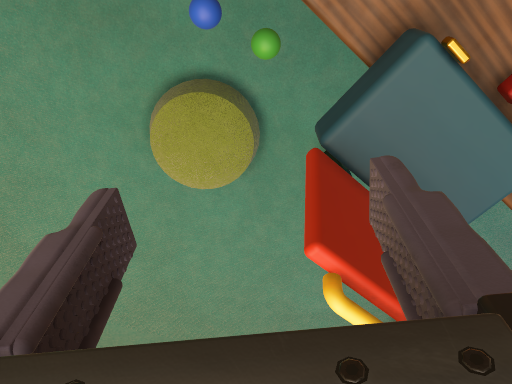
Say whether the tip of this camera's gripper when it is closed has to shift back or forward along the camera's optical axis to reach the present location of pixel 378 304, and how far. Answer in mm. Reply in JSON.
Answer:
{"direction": "forward", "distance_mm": 239}

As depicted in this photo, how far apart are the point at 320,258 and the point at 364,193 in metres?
0.179

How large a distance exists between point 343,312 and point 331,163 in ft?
0.665

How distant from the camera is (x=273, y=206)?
1538 mm

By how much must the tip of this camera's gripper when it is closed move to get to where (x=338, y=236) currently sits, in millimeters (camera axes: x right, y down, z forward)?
(86, 40, 237)

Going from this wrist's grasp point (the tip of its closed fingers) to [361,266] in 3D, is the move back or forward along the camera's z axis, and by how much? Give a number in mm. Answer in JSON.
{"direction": "forward", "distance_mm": 231}

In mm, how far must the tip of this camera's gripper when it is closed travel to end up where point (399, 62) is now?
381

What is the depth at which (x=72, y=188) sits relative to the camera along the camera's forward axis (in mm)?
1498

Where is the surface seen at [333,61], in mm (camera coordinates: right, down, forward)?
(251, -423, 1270)

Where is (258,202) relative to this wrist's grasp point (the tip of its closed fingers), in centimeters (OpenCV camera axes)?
(1.4, 3.6, 137.6)

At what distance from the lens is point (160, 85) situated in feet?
4.289

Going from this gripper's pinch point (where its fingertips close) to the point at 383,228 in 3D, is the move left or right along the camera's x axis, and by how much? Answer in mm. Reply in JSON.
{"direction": "right", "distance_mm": 47}

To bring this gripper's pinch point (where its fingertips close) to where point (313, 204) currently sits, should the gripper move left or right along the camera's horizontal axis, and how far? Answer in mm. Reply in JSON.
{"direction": "right", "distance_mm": 64}

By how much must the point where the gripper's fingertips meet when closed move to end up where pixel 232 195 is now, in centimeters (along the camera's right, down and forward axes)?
(-8.7, 0.9, 136.0)

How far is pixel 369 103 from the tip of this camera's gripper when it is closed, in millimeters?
369

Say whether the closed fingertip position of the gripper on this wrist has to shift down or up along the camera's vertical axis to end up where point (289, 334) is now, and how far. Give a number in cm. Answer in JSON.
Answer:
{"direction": "down", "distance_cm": 1.9}

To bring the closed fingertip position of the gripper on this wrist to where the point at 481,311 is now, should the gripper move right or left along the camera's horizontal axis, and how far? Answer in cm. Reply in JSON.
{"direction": "right", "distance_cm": 4.8}

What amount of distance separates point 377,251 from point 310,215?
0.314 feet

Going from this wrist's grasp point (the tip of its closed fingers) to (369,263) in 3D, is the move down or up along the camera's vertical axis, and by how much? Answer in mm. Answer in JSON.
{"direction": "down", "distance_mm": 68}

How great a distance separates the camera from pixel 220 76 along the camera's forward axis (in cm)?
129.3
